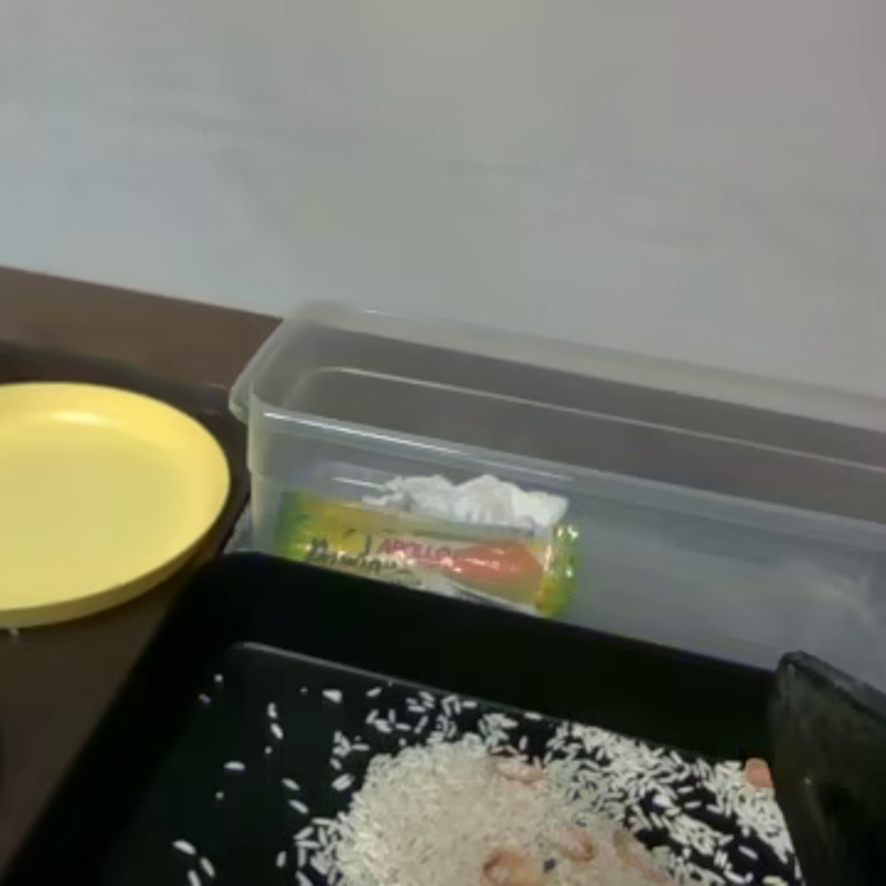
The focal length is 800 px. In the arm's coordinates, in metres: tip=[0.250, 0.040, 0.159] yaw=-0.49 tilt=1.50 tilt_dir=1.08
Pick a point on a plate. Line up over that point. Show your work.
Plate: pixel (13, 505)
Spot straight below the gripper: below the picture
Gap right in the picture ≈ -0.155 m
Gap up in the picture ≈ 0.254 m
Picture right, in the arm's axes = (cos(yaw), sin(yaw)) = (cos(-0.49), sin(-0.49)) = (0.882, -0.471)
Picture up, in the arm's axes = (-sin(yaw), cos(yaw)) = (0.471, 0.882)
Move = gap right × picture right + gap up × picture up = -0.155 × (0.882, -0.471) + 0.254 × (0.471, 0.882) = (-0.017, 0.297) m
Target = tip + move = (0.250, 0.040) + (-0.017, 0.297) = (0.233, 0.337) m
Length of the move = √((-0.017)² + 0.297²) = 0.297 m
Lined up to begin with (within 0.02 m)? 0.297 ≥ 0.02, so no
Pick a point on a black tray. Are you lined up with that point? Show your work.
Black tray: pixel (276, 623)
Spot straight below the gripper: below the picture
Gap right in the picture ≈ -0.020 m
Gap up in the picture ≈ 0.181 m
Picture right, in the arm's axes = (cos(yaw), sin(yaw)) = (cos(-0.49), sin(-0.49)) = (0.882, -0.471)
Picture up, in the arm's axes = (-sin(yaw), cos(yaw)) = (0.471, 0.882)
Move = gap right × picture right + gap up × picture up = -0.020 × (0.882, -0.471) + 0.181 × (0.471, 0.882) = (0.068, 0.169) m
Target = tip + move = (0.250, 0.040) + (0.068, 0.169) = (0.318, 0.209) m
Length of the move = √(0.068² + 0.169²) = 0.182 m
Lined up (within 0.02 m)? 0.182 ≥ 0.02, so no
